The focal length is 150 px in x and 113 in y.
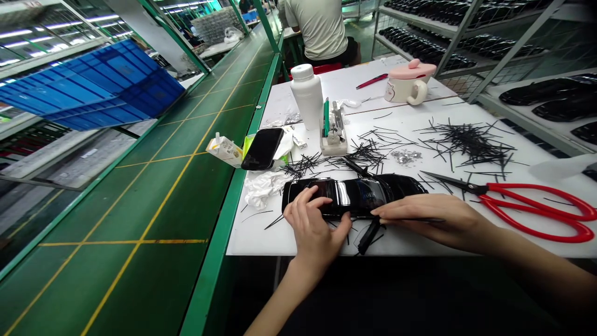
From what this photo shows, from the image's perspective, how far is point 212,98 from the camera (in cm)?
84.6

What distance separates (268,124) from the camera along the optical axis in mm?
521

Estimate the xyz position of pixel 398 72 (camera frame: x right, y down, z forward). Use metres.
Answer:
(0.245, -0.330, 0.387)

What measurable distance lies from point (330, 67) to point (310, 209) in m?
1.738

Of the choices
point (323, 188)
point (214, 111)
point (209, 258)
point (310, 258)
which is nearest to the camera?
point (310, 258)

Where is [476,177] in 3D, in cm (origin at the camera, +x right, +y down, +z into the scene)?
(30.0, 2.2, 25.9)

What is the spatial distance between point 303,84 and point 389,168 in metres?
0.293

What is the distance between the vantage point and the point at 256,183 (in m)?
0.325

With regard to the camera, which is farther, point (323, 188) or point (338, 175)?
point (338, 175)

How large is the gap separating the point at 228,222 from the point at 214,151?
214mm

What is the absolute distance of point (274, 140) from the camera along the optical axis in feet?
1.402

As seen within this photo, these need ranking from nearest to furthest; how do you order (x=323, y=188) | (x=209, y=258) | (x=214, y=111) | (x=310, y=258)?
(x=310, y=258) → (x=323, y=188) → (x=209, y=258) → (x=214, y=111)

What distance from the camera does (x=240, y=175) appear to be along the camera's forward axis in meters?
0.408

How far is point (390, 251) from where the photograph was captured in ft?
0.727

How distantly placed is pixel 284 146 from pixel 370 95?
394 millimetres

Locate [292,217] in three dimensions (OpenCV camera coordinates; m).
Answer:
(-0.019, 0.103, 0.233)

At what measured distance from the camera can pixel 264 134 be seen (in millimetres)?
423

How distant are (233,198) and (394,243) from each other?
345 millimetres

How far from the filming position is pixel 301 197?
0.753 ft

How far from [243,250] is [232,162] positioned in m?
0.261

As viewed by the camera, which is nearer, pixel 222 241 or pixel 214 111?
pixel 222 241

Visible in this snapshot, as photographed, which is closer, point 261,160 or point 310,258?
point 310,258

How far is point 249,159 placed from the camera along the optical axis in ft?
1.434
